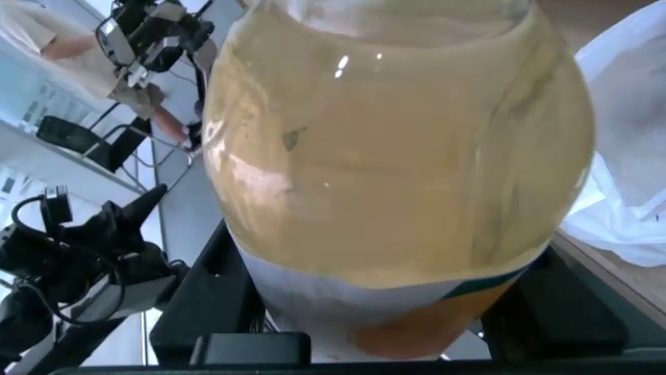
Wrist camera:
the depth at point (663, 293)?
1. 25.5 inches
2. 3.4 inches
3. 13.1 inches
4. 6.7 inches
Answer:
3
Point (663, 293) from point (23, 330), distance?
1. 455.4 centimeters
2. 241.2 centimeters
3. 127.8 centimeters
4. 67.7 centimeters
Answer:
4
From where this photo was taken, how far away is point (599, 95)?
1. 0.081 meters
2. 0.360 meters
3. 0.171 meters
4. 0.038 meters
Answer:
2
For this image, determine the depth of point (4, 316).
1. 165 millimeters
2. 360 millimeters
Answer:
2
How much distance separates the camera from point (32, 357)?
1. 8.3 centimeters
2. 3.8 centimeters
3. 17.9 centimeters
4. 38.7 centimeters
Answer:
4
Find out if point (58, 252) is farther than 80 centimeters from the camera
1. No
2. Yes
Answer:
1
